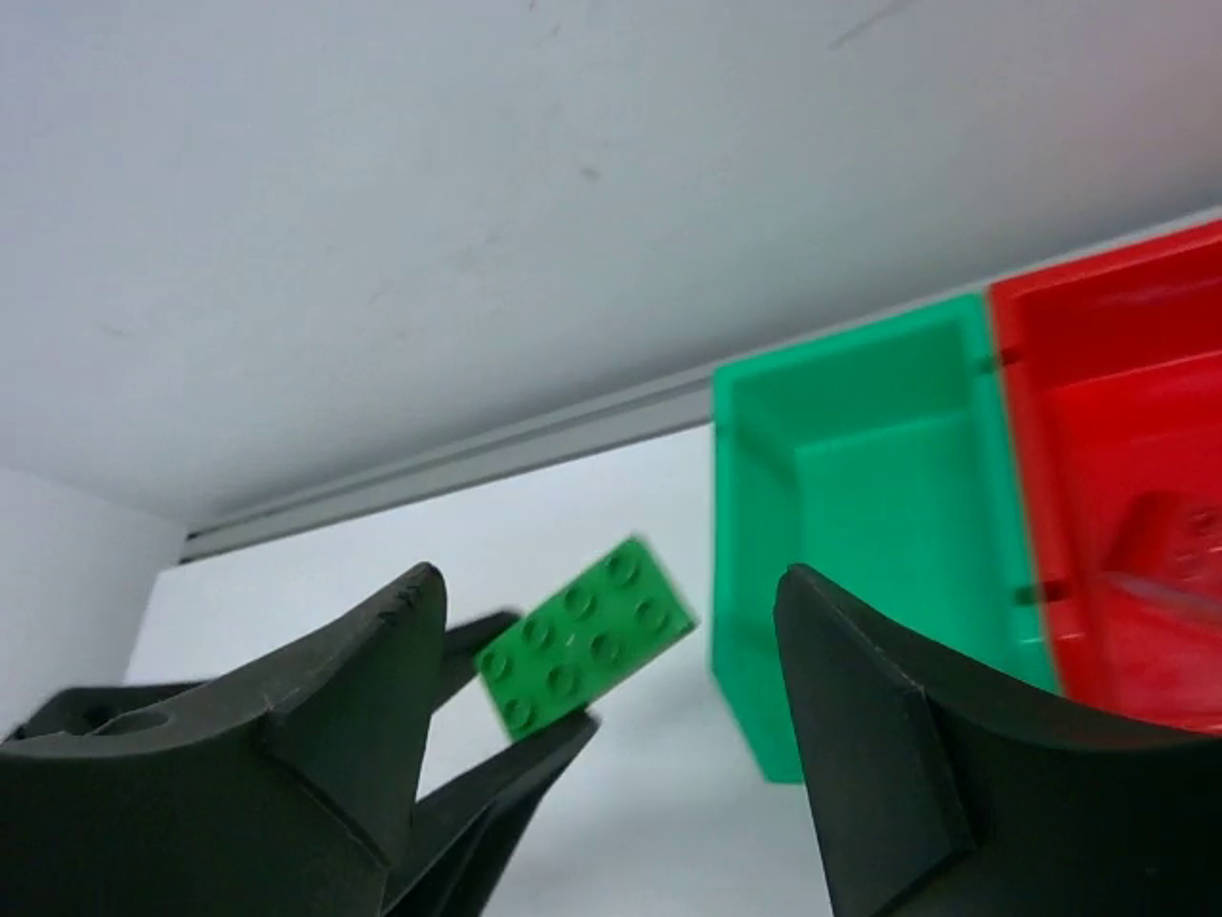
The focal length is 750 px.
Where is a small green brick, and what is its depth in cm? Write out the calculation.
Pixel: (617, 616)
Opposite edges: (493, 702), (665, 581)
Span in pixels = sqrt((665 - 493)^2 + (702 - 581)^2) = 210 px
Real span: about 6.2 cm
Distance = focal length * real span / span in pixels = 750 * 6.2 / 210 = 22.1 cm
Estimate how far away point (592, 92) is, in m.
0.34
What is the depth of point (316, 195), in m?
0.40
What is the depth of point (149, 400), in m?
0.62
